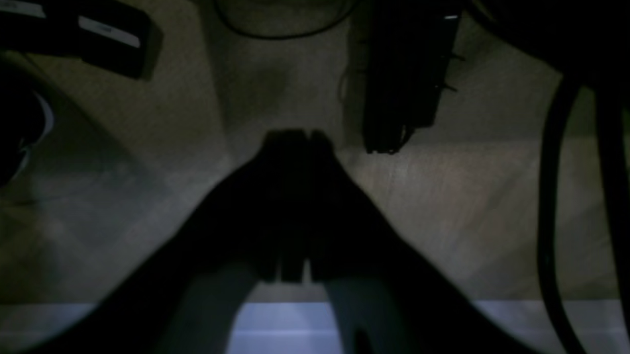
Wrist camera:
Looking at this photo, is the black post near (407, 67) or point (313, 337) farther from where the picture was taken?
point (313, 337)
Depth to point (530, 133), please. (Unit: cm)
about 76.1 cm
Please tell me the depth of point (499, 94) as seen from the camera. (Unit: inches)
about 27.4 in
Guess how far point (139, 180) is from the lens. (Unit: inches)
about 31.9 in
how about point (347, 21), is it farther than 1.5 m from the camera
no
